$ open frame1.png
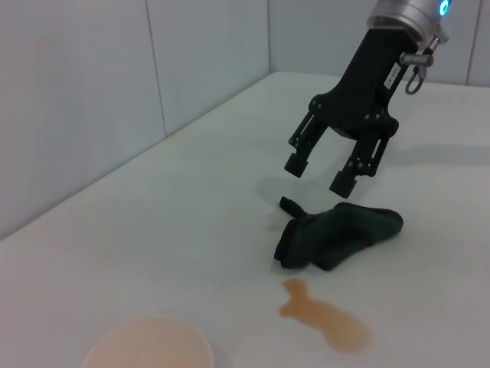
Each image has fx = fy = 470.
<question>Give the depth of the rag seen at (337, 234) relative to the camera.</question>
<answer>17.6 inches</answer>
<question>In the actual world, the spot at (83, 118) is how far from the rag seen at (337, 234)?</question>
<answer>13.4 inches</answer>
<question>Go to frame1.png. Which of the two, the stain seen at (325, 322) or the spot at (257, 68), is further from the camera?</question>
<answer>the spot at (257, 68)</answer>
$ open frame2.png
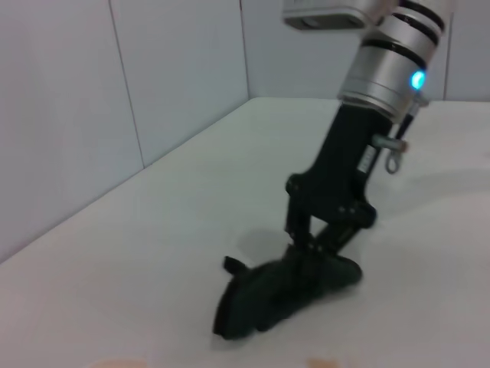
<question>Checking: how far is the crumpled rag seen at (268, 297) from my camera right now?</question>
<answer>14.5 inches</answer>
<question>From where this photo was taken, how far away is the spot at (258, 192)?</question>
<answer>24.4 inches</answer>
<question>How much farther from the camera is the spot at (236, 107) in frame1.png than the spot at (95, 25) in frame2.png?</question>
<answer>10.2 inches</answer>
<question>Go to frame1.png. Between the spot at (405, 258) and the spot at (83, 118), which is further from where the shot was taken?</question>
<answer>the spot at (83, 118)</answer>
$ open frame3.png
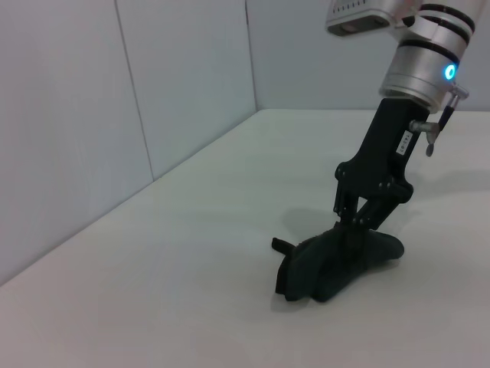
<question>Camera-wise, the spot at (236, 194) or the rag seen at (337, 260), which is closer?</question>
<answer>the rag seen at (337, 260)</answer>
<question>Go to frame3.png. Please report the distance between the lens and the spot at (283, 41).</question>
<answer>37.2 inches</answer>
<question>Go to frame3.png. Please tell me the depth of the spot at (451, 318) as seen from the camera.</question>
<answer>15.5 inches</answer>
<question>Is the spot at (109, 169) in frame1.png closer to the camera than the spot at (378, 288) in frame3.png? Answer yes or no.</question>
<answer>no</answer>
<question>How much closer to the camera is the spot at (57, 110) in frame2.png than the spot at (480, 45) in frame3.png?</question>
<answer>10.1 inches</answer>
